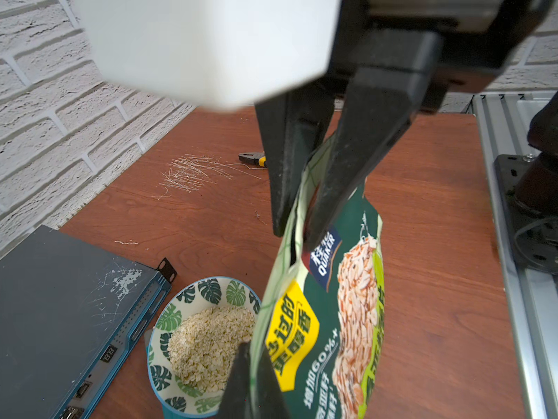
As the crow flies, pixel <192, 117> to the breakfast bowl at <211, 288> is 585mm.
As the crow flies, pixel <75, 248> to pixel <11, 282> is 94mm.
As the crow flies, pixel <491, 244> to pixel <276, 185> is 351mm.
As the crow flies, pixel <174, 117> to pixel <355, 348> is 727mm.
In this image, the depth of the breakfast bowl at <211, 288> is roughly 274mm.
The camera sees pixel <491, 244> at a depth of 332mm.
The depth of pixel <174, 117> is 682mm.
